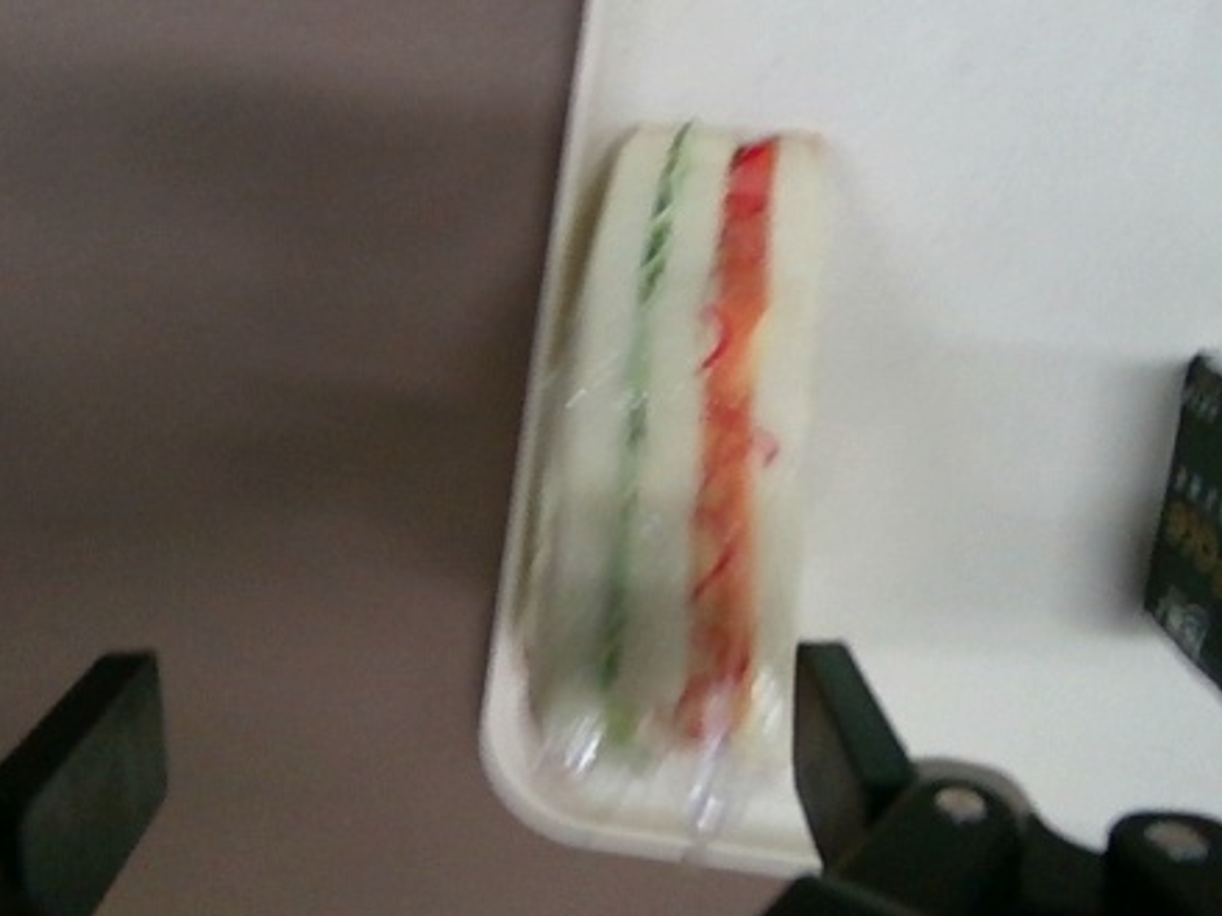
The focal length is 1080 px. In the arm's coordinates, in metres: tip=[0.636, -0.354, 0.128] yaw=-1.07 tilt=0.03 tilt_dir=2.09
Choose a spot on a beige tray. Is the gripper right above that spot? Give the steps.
Beige tray: at (1064, 96)
Where the gripper would land: (572, 509)
Offset right in the picture ~ 0.120 m
Offset up in the picture ~ 0.084 m
Picture right, in the arm's axes = (cos(yaw), sin(yaw)) = (cos(-1.07), sin(-1.07)) = (0.480, -0.877)
Picture up, in the arm's axes = (-sin(yaw), cos(yaw)) = (0.877, 0.480)
Move = offset right * picture right + offset up * picture up = 0.120 * (0.480, -0.877) + 0.084 * (0.877, 0.480) = (0.131, -0.065) m
Target = tip + move = (0.636, -0.354) + (0.131, -0.065) = (0.767, -0.419) m
Length of the move = sqrt(0.131**2 + (-0.065)**2) = 0.146 m
Lined up (within 0.02 m)? 0.146 >= 0.02, so no
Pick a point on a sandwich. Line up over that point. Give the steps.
Sandwich: at (688, 455)
Where the gripper would land: (572, 509)
Offset right in the picture ~ 0.024 m
Offset up in the picture ~ 0.011 m
Picture right, in the arm's axes = (cos(yaw), sin(yaw)) = (cos(-1.07), sin(-1.07)) = (0.480, -0.877)
Picture up, in the arm's axes = (-sin(yaw), cos(yaw)) = (0.877, 0.480)
Move = offset right * picture right + offset up * picture up = 0.024 * (0.480, -0.877) + 0.011 * (0.877, 0.480) = (0.021, -0.016) m
Target = tip + move = (0.636, -0.354) + (0.021, -0.016) = (0.657, -0.370) m
Length of the move = sqrt(0.021**2 + (-0.016)**2) = 0.026 m
Lined up to begin with (within 0.02 m)? 0.026 >= 0.02, so no
